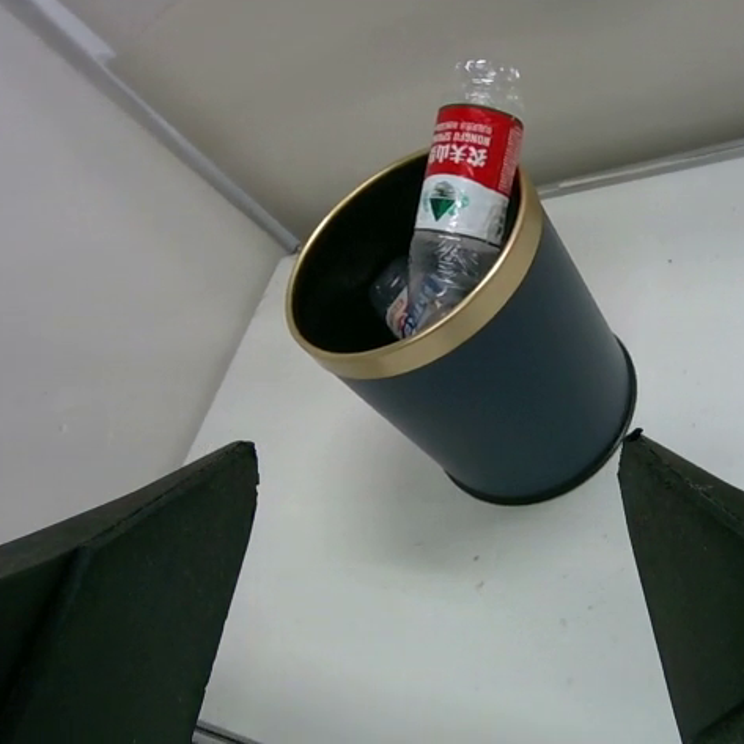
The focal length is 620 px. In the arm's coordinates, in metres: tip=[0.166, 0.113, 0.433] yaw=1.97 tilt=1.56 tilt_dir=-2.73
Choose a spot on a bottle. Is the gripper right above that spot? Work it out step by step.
Bottle: at (478, 123)
Spot straight below the gripper: (737, 722)
Error right in the picture ≈ -0.028 m
Error up in the picture ≈ 0.316 m
Picture right, in the arm's axes = (cos(yaw), sin(yaw)) = (cos(1.97), sin(1.97)) = (-0.389, 0.921)
Picture up, in the arm's axes = (-sin(yaw), cos(yaw)) = (-0.921, -0.389)
Move = error right × picture right + error up × picture up = -0.028 × (-0.389, 0.921) + 0.316 × (-0.921, -0.389) = (-0.280, -0.149) m
Goal = tip + move = (0.166, 0.113) + (-0.280, -0.149) = (-0.114, -0.036) m
Length of the move = √((-0.280)² + (-0.149)²) = 0.317 m
Lined up (within 0.02 m)? 0.317 ≥ 0.02, so no
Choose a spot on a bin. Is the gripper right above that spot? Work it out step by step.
Bin: at (513, 390)
Spot straight below the gripper: (737, 722)
Error right in the picture ≈ -0.078 m
Error up in the picture ≈ 0.203 m
Picture right, in the arm's axes = (cos(yaw), sin(yaw)) = (cos(1.97), sin(1.97)) = (-0.389, 0.921)
Picture up, in the arm's axes = (-sin(yaw), cos(yaw)) = (-0.921, -0.389)
Move = error right × picture right + error up × picture up = -0.078 × (-0.389, 0.921) + 0.203 × (-0.921, -0.389) = (-0.157, -0.151) m
Goal = tip + move = (0.166, 0.113) + (-0.157, -0.151) = (0.009, -0.038) m
Length of the move = √((-0.157)² + (-0.151)²) = 0.218 m
Lined up (within 0.02 m)? 0.218 ≥ 0.02, so no
